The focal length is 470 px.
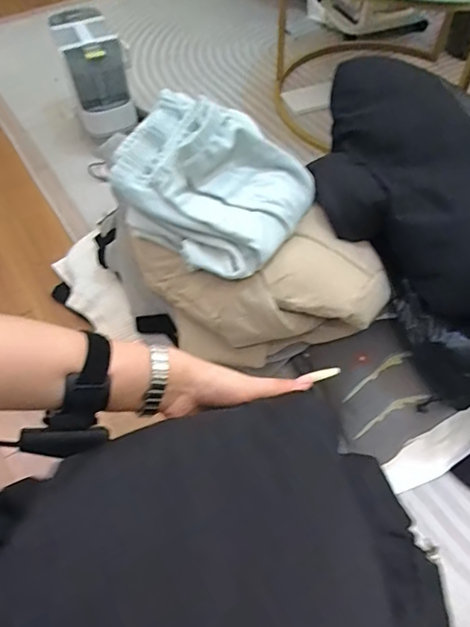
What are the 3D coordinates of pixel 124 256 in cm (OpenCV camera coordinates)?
(-20.7, -10.7, 87.7)

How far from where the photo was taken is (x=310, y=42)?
4.776 ft

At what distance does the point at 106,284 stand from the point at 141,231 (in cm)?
26.5

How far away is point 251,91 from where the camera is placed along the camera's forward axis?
4.374 ft

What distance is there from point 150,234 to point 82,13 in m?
0.747

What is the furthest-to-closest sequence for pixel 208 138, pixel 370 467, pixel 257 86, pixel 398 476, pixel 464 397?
1. pixel 257 86
2. pixel 398 476
3. pixel 464 397
4. pixel 208 138
5. pixel 370 467

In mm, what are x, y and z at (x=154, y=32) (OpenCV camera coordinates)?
(-275, -964, 1599)

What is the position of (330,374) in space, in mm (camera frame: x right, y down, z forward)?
(85, 54, 417)

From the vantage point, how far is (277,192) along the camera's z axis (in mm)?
692

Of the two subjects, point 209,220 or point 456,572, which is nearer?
point 209,220

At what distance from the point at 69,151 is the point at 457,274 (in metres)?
1.057

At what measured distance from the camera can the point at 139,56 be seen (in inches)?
57.78

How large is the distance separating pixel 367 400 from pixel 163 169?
476 mm

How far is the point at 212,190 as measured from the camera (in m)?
0.649

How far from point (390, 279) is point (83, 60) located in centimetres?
83.3

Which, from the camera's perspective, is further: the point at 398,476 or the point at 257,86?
the point at 257,86

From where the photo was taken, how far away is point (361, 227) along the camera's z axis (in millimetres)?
657

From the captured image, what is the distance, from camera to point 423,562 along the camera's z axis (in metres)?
0.397

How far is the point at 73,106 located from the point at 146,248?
0.698 metres

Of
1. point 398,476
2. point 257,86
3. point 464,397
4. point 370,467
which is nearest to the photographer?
point 370,467

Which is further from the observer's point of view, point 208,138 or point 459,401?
point 459,401

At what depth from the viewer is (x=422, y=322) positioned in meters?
0.668

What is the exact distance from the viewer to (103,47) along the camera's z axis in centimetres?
104.0
